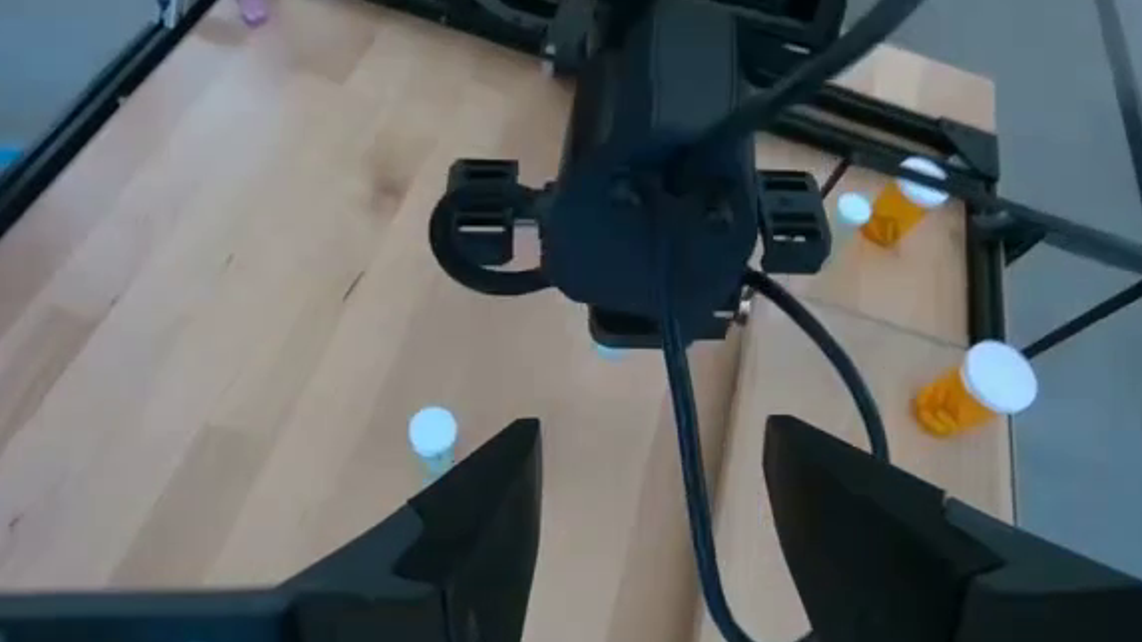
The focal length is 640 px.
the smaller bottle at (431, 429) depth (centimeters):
37
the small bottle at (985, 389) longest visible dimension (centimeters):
8
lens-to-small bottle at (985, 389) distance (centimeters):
39
